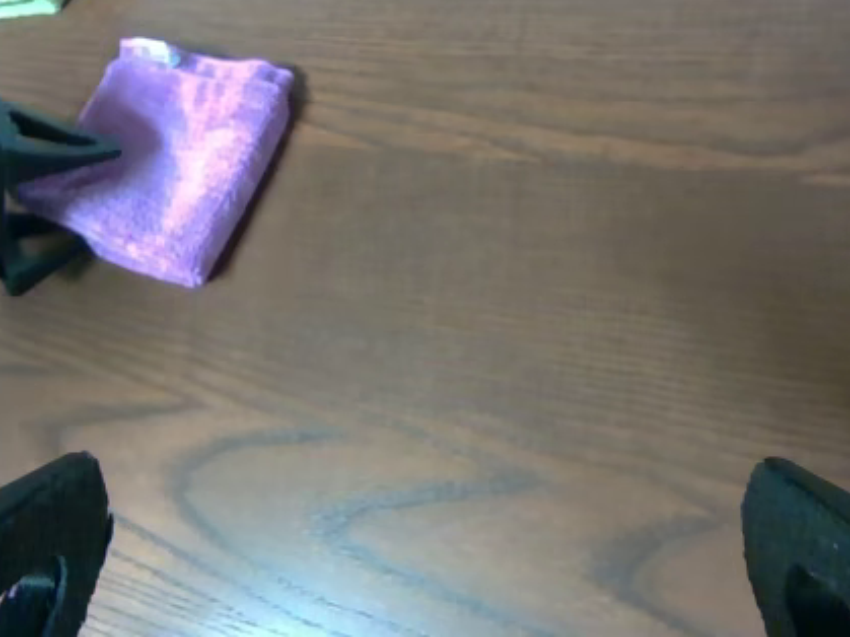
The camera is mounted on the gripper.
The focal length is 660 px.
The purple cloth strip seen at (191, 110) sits 40.7 centimeters from the gripper's fingertips.
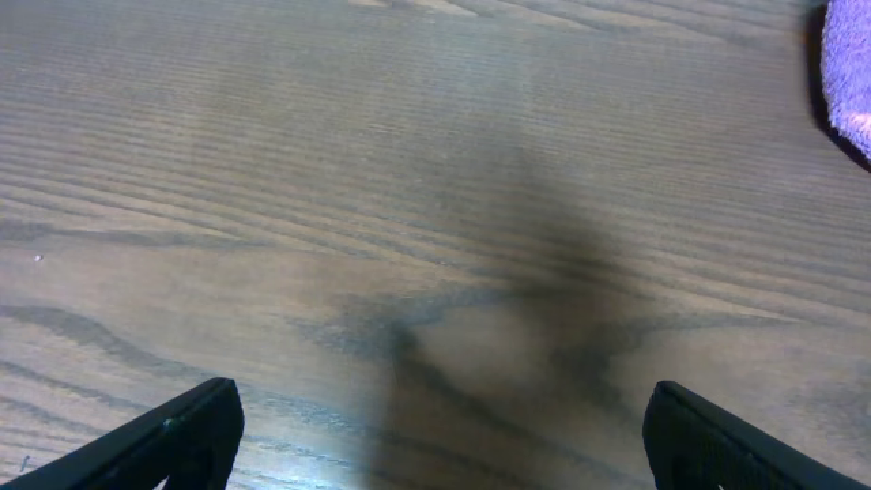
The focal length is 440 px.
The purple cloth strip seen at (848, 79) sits 31.0 centimeters from the gripper's fingertips.
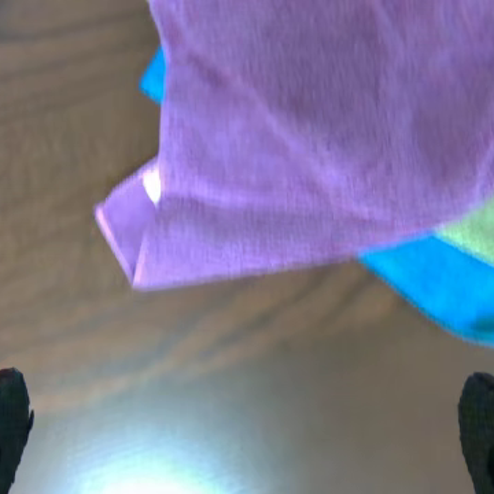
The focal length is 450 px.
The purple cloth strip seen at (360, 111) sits 21.0 centimeters from the gripper's fingertips.
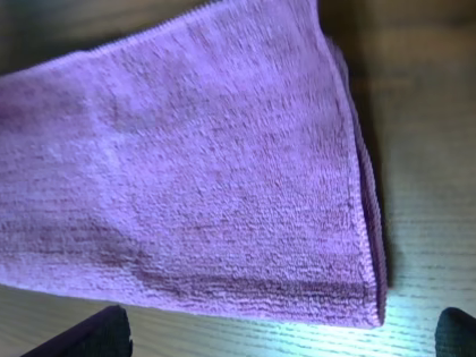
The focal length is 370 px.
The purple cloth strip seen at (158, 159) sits 14.0 centimeters from the gripper's fingertips.
